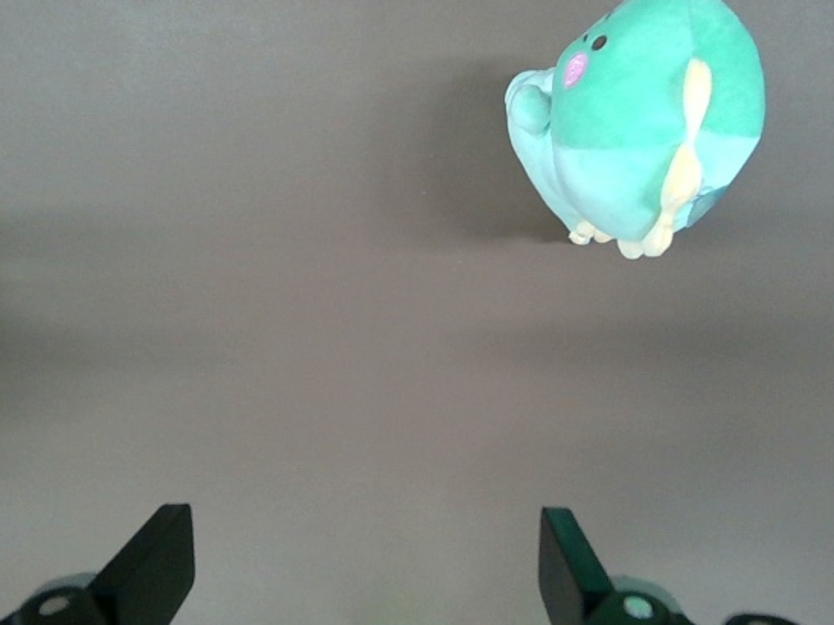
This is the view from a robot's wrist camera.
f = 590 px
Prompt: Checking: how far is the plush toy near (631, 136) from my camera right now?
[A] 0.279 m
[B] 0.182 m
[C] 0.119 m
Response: [A] 0.279 m

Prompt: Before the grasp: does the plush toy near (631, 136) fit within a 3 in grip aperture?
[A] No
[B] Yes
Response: [A] No

